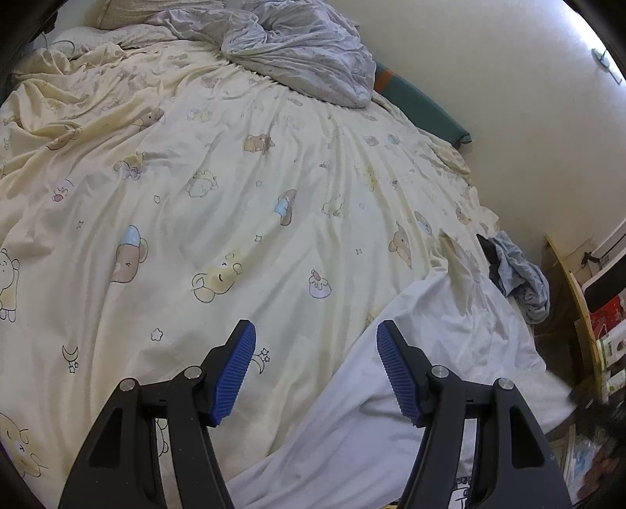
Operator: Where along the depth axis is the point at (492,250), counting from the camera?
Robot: 20.8 inches
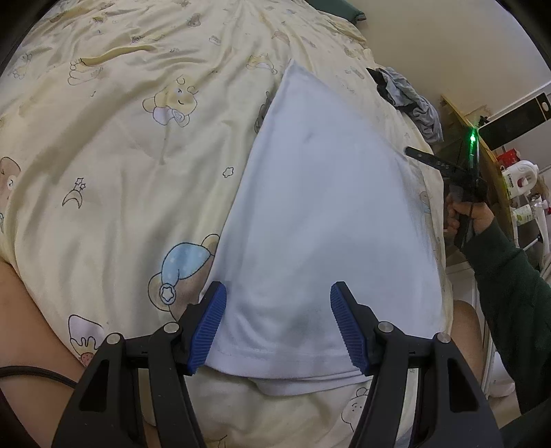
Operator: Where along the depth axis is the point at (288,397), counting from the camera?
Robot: 5.3 inches
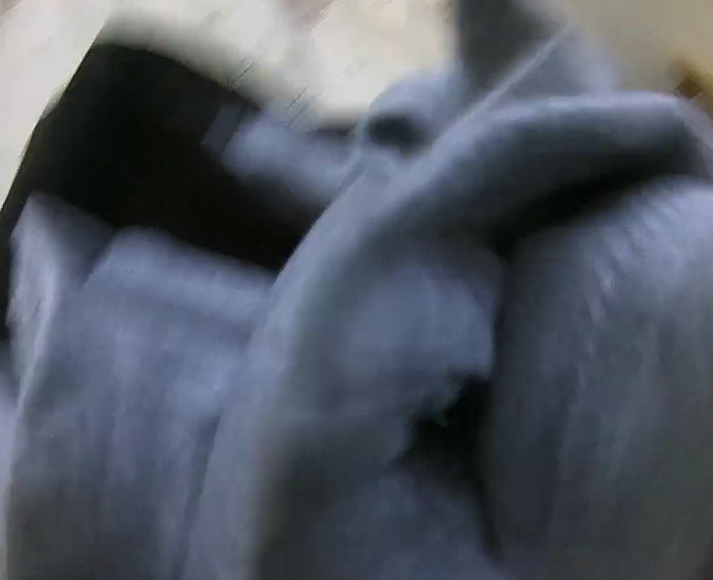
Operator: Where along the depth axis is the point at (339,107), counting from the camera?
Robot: 9.8 inches
